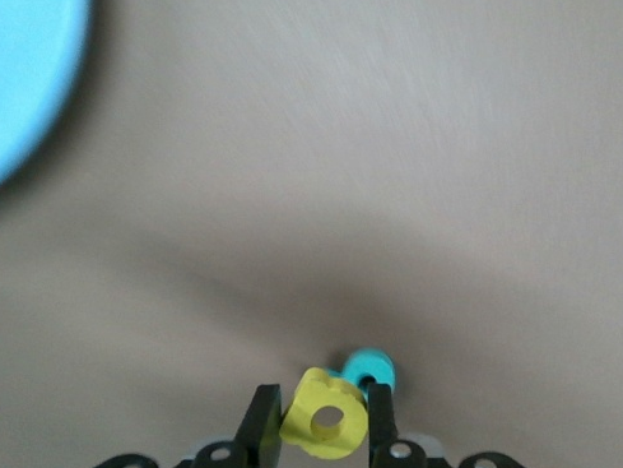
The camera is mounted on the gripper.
the spot at pixel x=63, y=50 distance to camera (inches):
7.5
the spot at pixel x=18, y=146 distance from lens (inches):
7.5
measured distance the spot at pixel x=572, y=432 to the spot at pixel x=18, y=146 (inches):
10.0
further back: the spot at pixel x=386, y=412 or the spot at pixel x=584, y=445:
spot at pixel x=584, y=445
